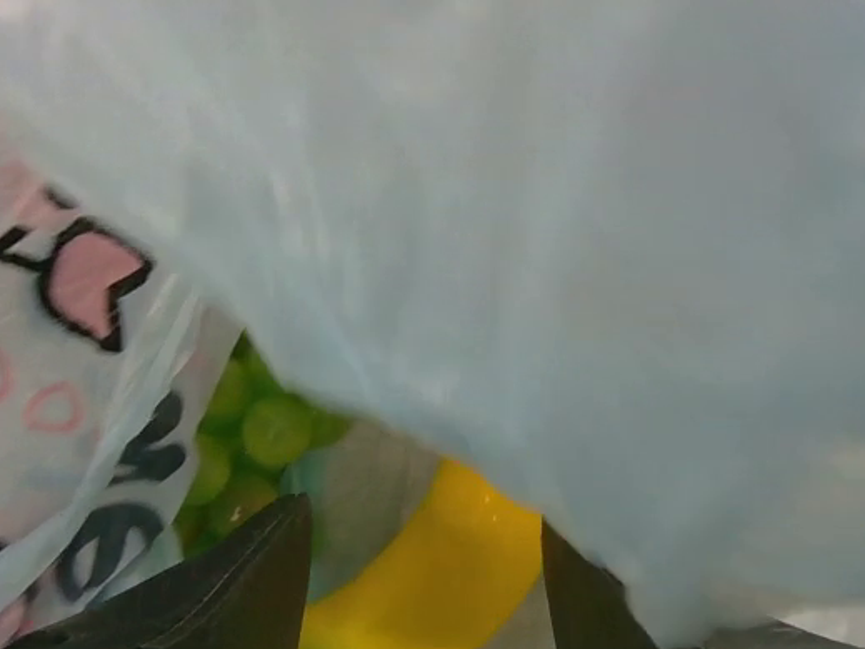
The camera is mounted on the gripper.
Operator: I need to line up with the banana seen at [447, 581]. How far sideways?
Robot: 0.5 cm to the right
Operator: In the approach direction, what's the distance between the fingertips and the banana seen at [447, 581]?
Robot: 0.6 cm
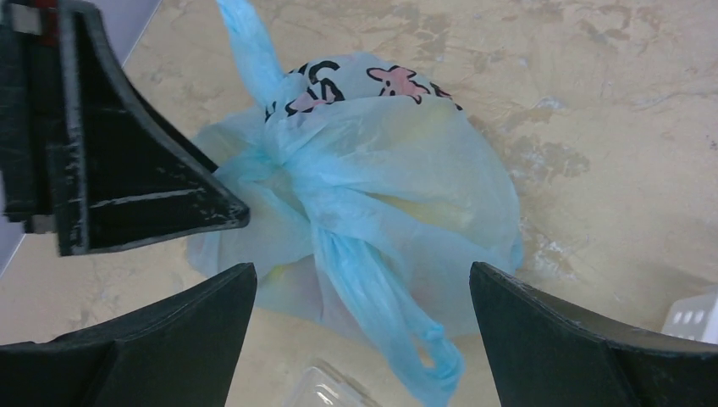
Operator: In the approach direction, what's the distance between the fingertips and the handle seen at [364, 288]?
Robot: 1.3 cm
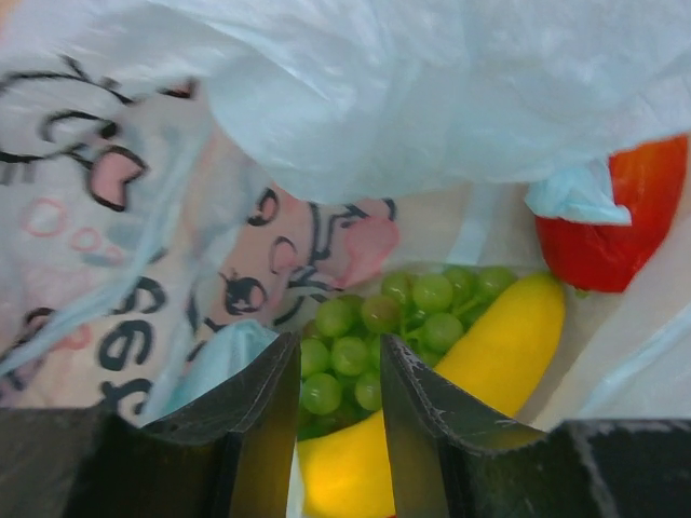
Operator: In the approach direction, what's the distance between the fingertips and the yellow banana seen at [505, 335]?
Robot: 2.7 cm
